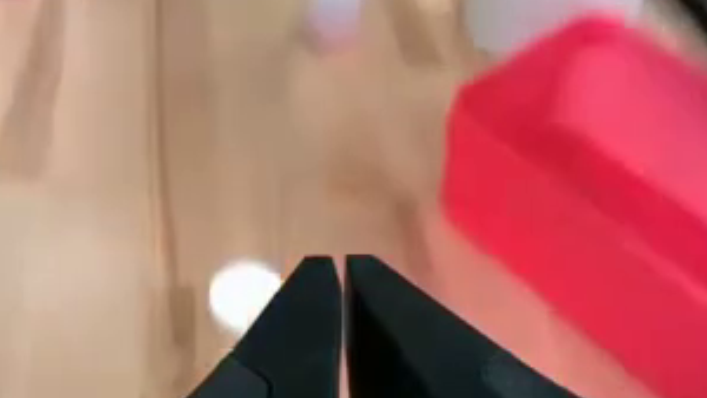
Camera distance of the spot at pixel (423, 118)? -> 42.5 cm
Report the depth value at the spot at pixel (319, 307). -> 8.8 cm
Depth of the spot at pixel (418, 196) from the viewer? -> 38.7 cm
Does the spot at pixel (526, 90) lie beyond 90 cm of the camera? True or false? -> false
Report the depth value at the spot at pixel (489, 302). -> 35.1 cm
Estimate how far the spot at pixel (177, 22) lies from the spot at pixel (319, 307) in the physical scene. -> 39.3 cm
